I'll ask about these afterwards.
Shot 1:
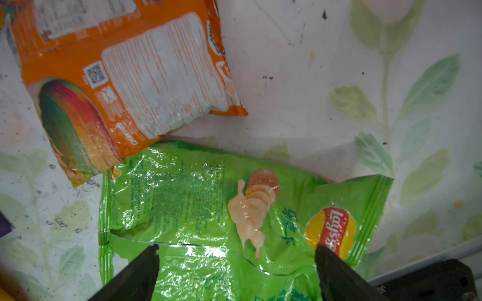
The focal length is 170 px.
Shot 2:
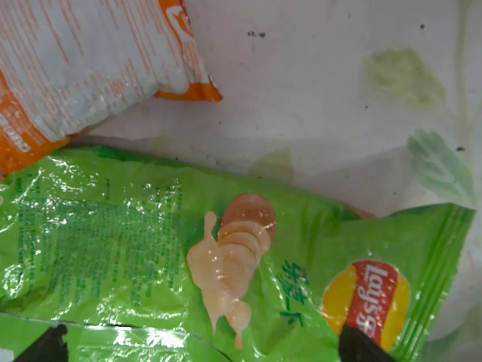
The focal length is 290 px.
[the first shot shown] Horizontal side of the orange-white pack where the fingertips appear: right
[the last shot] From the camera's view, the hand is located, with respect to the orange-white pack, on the right.
